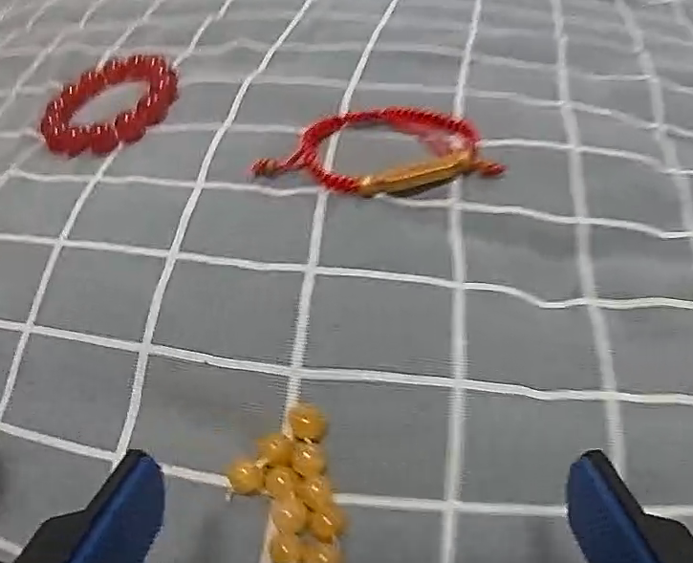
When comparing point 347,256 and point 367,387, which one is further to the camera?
point 347,256

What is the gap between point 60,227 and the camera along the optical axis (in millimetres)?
214

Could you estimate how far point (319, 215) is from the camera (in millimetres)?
212

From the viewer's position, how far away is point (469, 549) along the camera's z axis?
0.476 feet

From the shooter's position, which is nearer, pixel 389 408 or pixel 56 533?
pixel 56 533

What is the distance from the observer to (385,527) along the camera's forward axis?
15.0 centimetres

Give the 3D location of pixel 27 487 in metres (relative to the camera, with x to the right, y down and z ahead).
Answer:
(-0.101, 0.063, 0.157)

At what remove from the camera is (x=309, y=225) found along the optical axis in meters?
0.209

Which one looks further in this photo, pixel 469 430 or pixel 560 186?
pixel 560 186

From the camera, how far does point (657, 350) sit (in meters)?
0.175

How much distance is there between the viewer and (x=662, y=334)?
17.9 cm

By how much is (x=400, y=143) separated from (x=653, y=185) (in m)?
0.107

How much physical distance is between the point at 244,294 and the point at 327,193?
0.171 feet

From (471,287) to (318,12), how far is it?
20.7 centimetres

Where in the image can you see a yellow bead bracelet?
(299, 507)

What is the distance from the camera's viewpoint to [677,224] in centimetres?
20.6

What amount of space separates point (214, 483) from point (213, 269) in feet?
0.242

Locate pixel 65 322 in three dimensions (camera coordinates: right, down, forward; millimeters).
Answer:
(-98, 13, 189)
